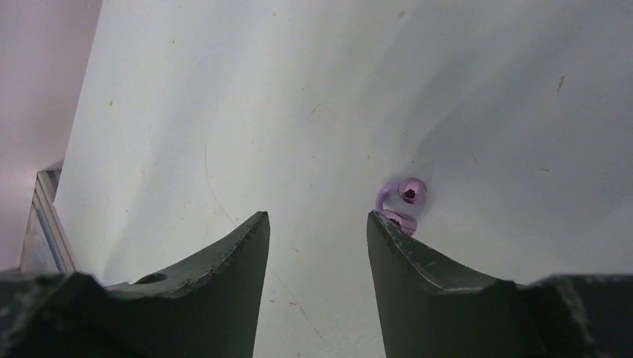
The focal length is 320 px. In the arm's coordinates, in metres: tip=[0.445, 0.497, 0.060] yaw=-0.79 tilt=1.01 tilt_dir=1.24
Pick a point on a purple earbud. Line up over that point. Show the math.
Purple earbud: pixel (412, 189)
Going straight down, the gripper lands at: (355, 209)
Error right in the picture ≈ 0.035 m
Error up in the picture ≈ 0.012 m
Picture right, in the arm's axes = (cos(yaw), sin(yaw)) = (cos(-0.79), sin(-0.79)) = (0.704, -0.710)
Picture up, in the arm's axes = (-sin(yaw), cos(yaw)) = (0.710, 0.704)
Move = error right × picture right + error up × picture up = 0.035 × (0.704, -0.710) + 0.012 × (0.710, 0.704) = (0.033, -0.016) m
Target = tip + move = (0.445, 0.497) + (0.033, -0.016) = (0.478, 0.481) m
Length of the move = √(0.033² + (-0.016)²) = 0.037 m
Lined up already (within 0.02 m)? 0.037 ≥ 0.02, so no
